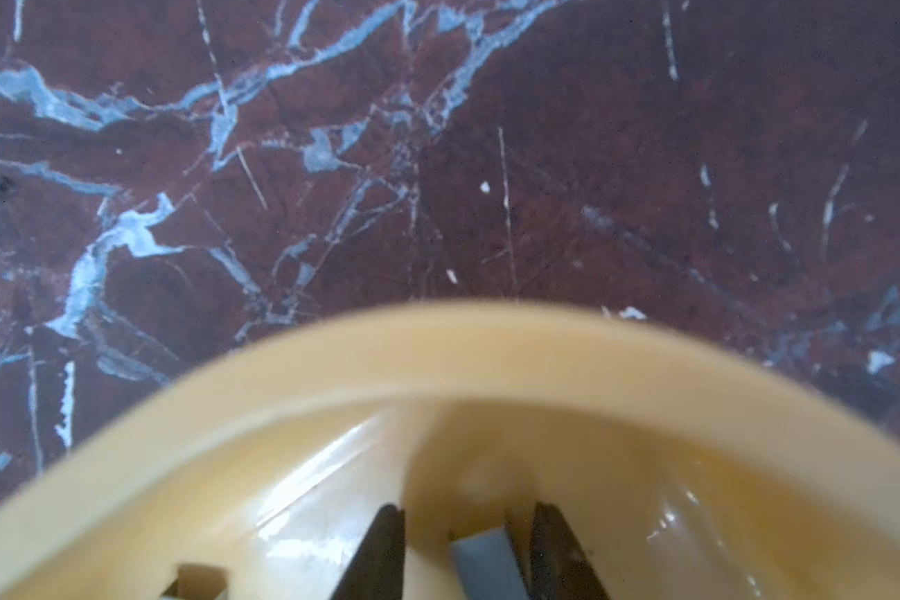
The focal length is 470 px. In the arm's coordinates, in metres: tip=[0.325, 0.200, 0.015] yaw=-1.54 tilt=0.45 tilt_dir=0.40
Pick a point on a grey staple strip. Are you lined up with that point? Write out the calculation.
Grey staple strip: pixel (493, 596)
Where the gripper would land: (459, 515)
Error right in the image ≈ 0.008 m
Error up in the image ≈ -0.015 m
Image right, in the arm's axes = (cos(yaw), sin(yaw)) = (cos(-1.54), sin(-1.54)) = (0.031, -1.000)
Image up, in the arm's axes = (-sin(yaw), cos(yaw)) = (1.000, 0.031)
Move = error right × image right + error up × image up = 0.008 × (0.031, -1.000) + (-0.015) × (1.000, 0.031) = (-0.015, -0.008) m
Target = tip + move = (0.325, 0.200) + (-0.015, -0.008) = (0.310, 0.192) m
Length of the move = √((-0.015)² + (-0.008)²) = 0.017 m
Lined up (within 0.02 m)? 0.017 < 0.02, so yes
